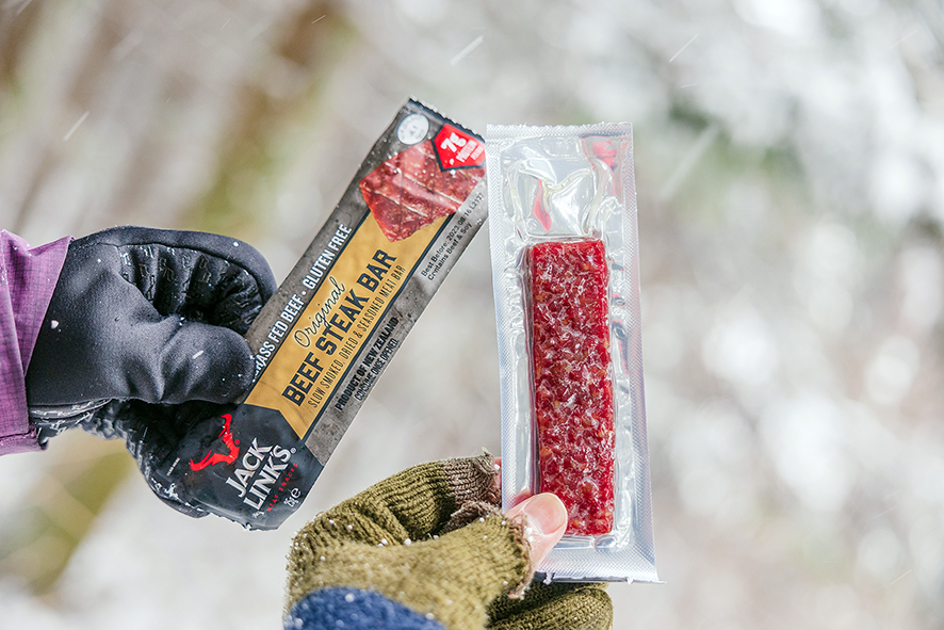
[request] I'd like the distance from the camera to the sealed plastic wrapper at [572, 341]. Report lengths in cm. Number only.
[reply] 22.8
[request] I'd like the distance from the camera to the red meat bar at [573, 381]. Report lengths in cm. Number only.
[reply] 22.8
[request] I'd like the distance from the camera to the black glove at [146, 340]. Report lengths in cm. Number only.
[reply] 21.3
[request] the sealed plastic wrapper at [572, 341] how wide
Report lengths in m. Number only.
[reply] 0.052
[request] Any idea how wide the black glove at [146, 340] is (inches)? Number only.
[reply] 3.8
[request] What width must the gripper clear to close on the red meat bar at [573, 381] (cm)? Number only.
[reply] 2.8
